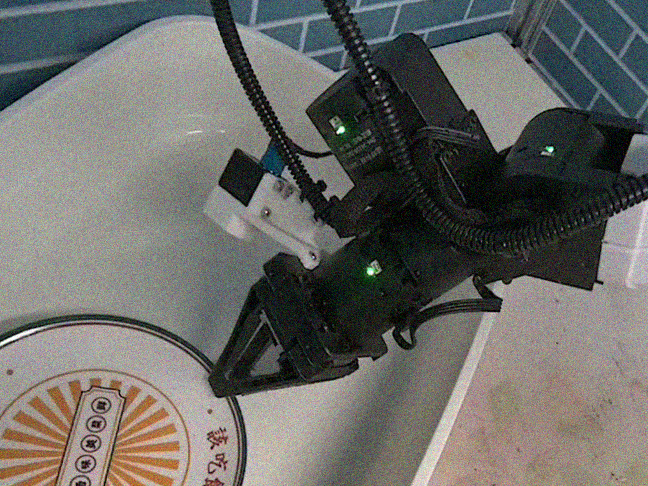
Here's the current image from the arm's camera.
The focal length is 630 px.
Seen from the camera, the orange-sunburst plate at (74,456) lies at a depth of 39.6 cm.
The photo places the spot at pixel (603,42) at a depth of 82.7 cm.
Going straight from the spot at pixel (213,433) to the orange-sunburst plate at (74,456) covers 7.9 cm.
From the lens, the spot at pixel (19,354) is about 43.2 cm away.
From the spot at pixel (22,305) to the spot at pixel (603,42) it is 72.2 cm.
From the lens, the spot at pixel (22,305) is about 47.0 cm away.
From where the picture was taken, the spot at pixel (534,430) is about 49.9 cm away.
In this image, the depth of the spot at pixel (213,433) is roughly 41.7 cm.
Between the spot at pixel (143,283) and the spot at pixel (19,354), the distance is 9.7 cm.
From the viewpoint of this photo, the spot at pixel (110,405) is 42.0 cm away.
